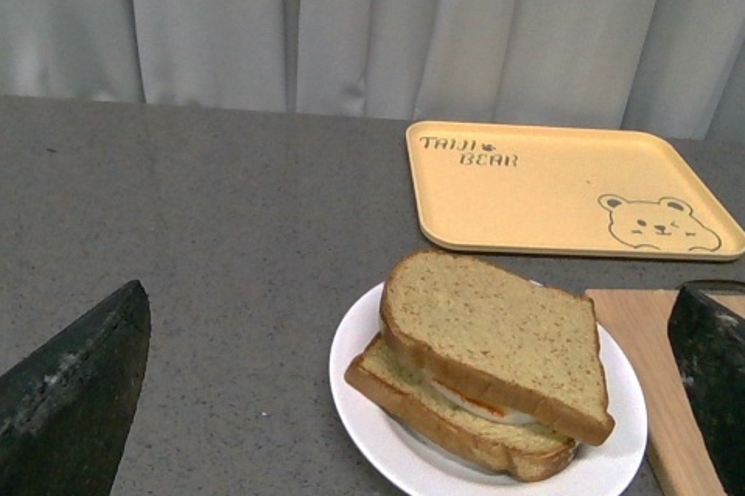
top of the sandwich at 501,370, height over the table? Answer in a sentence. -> Measured up from the table, the highest point of the sandwich at 501,370 is at 0.082 metres.
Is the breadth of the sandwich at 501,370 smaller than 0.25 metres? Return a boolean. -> True
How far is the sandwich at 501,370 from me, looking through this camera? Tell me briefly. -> The depth of the sandwich at 501,370 is 0.345 metres.
